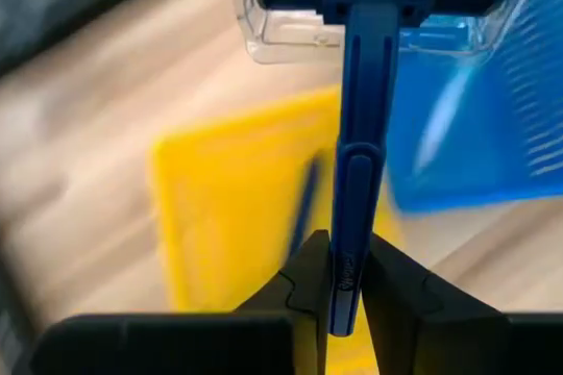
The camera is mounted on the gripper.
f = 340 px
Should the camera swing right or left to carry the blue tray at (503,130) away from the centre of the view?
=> left
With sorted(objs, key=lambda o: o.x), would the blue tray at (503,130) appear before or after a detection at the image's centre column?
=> after
